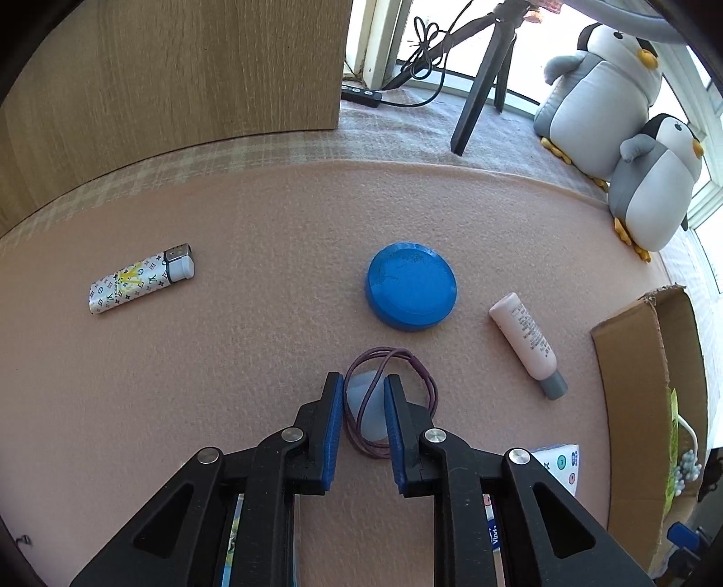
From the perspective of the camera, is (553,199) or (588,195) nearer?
(553,199)

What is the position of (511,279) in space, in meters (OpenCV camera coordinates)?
(0.103, -0.020, 0.172)

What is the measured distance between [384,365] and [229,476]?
9.1 centimetres

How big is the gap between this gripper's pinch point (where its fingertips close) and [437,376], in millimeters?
40

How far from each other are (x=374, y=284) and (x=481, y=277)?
0.08 metres

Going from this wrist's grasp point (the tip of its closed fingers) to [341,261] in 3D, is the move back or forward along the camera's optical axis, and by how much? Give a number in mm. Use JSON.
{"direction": "forward", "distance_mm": 27}

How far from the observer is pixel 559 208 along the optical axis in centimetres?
22.0

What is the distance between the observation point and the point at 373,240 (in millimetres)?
166

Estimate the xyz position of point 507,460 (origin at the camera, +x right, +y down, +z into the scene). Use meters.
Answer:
(0.040, 0.042, 0.061)

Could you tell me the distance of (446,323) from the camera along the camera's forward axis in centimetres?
15.2

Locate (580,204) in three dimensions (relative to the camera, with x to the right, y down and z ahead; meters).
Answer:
(0.257, -0.123, 0.237)

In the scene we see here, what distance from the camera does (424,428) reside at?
3.34 inches

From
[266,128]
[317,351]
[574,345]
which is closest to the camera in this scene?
[317,351]

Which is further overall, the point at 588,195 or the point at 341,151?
the point at 588,195

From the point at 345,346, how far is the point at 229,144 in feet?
0.65

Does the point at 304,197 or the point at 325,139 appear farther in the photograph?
the point at 325,139

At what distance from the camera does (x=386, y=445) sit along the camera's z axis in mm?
120

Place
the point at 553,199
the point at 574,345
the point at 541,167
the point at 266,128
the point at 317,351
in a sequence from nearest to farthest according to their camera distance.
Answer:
the point at 317,351 → the point at 574,345 → the point at 266,128 → the point at 553,199 → the point at 541,167

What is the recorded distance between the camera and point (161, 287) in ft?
0.43

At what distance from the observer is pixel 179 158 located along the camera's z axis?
0.581 ft

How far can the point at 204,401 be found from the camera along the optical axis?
117mm

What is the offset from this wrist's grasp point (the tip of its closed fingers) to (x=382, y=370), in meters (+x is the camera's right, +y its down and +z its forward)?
(0.010, -0.004, 0.006)

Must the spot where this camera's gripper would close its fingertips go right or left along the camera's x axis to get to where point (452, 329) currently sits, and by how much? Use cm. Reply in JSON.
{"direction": "right", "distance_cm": 5.1}

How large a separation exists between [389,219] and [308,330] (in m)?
0.09

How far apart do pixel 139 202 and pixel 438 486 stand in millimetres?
255

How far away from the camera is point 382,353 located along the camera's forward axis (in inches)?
5.49
